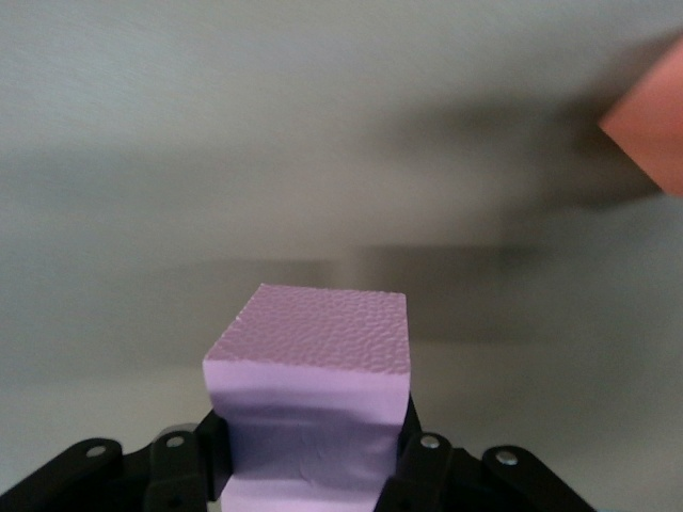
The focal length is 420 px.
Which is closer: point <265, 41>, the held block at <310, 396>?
held block at <310, 396>

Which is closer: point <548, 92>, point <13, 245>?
point <548, 92>

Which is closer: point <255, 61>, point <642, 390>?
point <255, 61>

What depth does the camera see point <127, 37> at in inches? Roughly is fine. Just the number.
8

